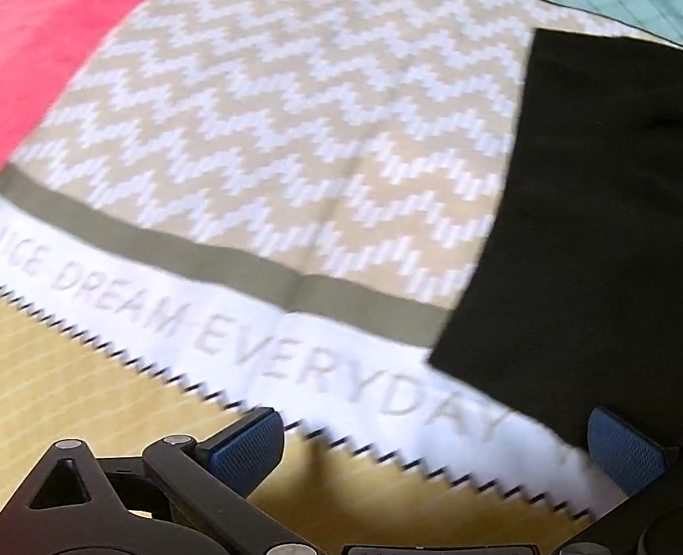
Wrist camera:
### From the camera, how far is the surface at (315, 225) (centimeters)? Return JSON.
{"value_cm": 25.4}

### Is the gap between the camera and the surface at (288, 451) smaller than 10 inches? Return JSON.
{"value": true}

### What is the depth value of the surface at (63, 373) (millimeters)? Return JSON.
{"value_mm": 220}

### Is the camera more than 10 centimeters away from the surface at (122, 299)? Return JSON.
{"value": true}

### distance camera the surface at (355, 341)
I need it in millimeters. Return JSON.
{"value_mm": 212}

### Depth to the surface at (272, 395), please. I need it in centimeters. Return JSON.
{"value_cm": 20.2}

